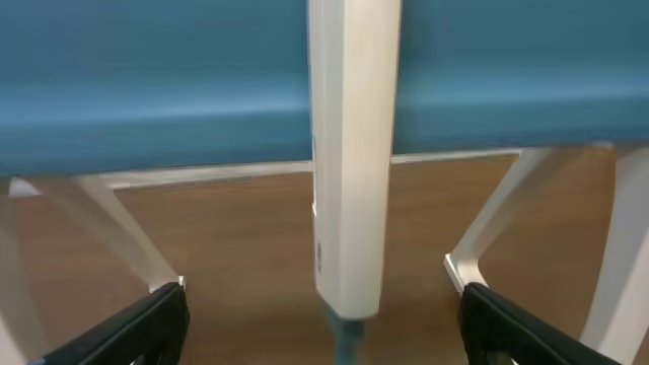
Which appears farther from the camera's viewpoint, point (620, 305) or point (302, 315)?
point (302, 315)

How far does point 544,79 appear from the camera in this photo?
0.407ft

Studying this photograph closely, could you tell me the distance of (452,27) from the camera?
0.114 meters

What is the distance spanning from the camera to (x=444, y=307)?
0.309m

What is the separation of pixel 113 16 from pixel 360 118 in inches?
3.38

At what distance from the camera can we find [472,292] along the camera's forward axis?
0.298ft

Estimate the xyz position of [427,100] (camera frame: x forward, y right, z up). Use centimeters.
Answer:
(12.2, 3.9, 3.1)

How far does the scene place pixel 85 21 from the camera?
0.105 metres

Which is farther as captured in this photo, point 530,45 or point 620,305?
point 620,305

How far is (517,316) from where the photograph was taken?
7.4cm

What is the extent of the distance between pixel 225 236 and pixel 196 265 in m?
0.047

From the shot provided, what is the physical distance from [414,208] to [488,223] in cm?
16.1

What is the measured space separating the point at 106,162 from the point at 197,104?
4.1 centimetres

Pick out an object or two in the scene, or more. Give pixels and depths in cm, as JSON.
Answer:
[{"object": "white pipette", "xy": [350, 162], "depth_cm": 9.8}]

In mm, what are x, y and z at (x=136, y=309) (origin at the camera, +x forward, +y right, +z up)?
(78, -44, -30)

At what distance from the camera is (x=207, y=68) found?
11.4cm

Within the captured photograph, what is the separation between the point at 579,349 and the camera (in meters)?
0.061

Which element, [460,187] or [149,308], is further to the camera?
[460,187]
